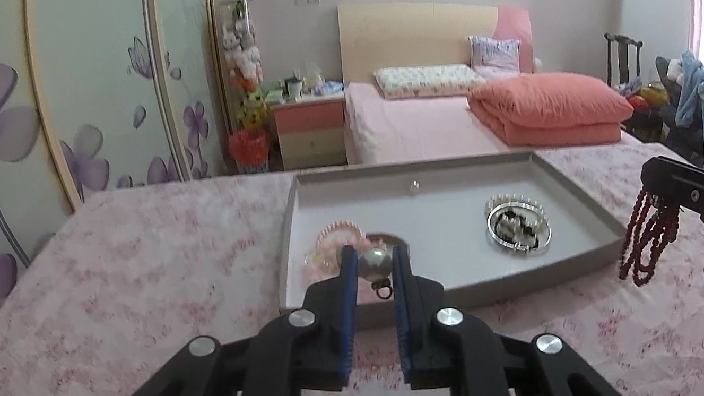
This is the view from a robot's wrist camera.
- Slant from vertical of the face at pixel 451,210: 89 degrees
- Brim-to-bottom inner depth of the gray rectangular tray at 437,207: 3.1 centimeters
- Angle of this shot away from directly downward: 59 degrees
